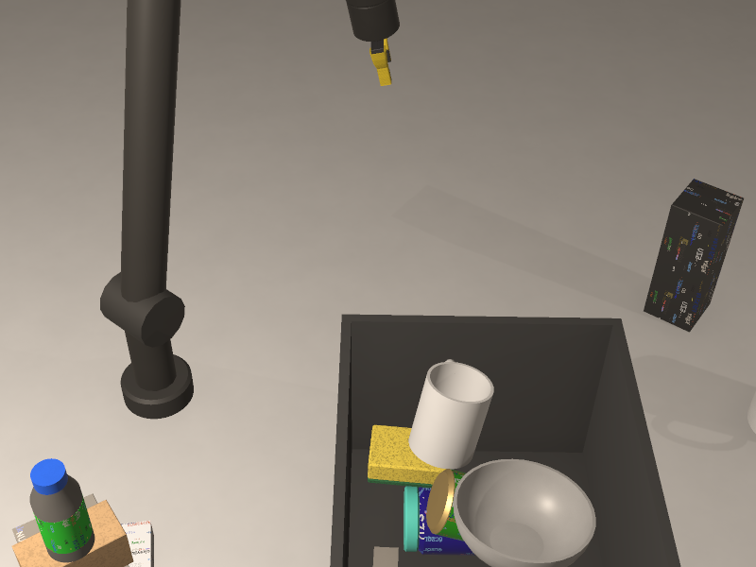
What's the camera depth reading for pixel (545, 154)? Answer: 170.2 centimetres
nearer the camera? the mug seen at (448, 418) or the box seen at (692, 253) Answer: the mug
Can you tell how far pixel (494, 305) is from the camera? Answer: 143.1 centimetres
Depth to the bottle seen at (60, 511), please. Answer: 91.2 centimetres
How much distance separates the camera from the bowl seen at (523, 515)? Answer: 100.7 centimetres
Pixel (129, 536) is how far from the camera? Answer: 111.4 centimetres
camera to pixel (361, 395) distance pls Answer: 117.2 centimetres
